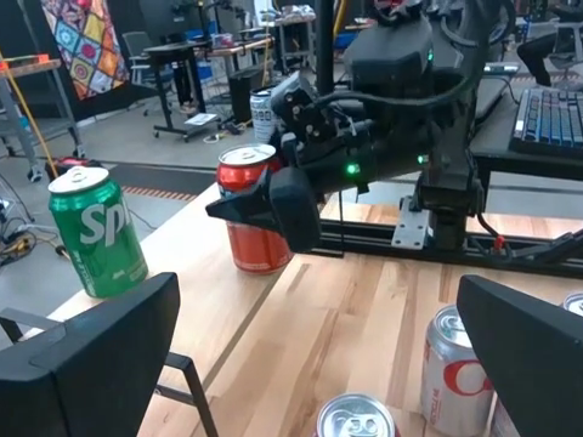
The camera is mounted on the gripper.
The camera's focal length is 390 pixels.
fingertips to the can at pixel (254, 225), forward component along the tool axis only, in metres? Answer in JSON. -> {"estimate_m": 0.236}
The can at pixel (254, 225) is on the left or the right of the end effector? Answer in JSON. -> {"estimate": "left"}
